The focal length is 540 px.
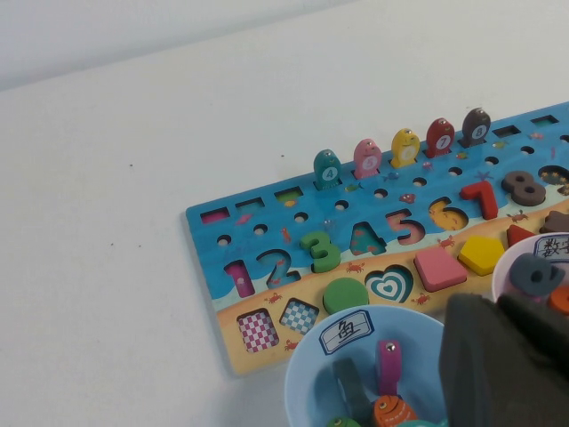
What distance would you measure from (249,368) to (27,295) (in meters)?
0.187

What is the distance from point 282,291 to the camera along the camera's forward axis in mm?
408

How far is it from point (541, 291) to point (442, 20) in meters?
0.433

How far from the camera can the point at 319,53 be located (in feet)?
2.139

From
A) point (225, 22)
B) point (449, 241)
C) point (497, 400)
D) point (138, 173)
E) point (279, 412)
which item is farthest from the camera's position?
point (225, 22)

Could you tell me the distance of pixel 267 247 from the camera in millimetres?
438

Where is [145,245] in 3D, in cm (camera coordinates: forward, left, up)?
(45.5, 11.3, -2.1)

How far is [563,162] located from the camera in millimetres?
491

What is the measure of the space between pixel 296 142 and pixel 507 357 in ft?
1.532

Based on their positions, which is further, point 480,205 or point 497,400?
point 480,205

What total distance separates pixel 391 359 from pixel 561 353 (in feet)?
0.868

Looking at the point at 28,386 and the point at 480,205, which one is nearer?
the point at 28,386

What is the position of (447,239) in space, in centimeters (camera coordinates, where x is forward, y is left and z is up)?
(43.9, -13.7, -1.6)

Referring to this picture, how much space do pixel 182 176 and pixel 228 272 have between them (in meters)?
0.134

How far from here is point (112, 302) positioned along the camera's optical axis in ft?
1.355

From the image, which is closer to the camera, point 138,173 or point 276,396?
point 276,396

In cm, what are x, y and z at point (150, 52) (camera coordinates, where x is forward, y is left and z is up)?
(66.3, 15.7, 20.5)

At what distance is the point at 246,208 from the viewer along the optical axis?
18.53 inches

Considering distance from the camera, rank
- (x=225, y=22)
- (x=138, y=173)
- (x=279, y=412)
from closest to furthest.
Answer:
(x=279, y=412) < (x=138, y=173) < (x=225, y=22)

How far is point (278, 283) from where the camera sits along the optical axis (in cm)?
41.4

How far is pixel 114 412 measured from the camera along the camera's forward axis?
352 mm

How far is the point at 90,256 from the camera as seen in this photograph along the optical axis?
44.6 centimetres

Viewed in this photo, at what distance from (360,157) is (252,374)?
0.210 meters
